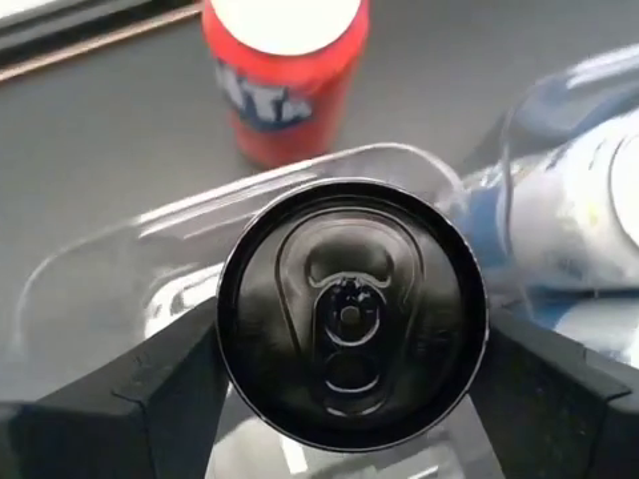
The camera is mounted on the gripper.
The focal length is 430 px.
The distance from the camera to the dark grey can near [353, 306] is 0.088 m.
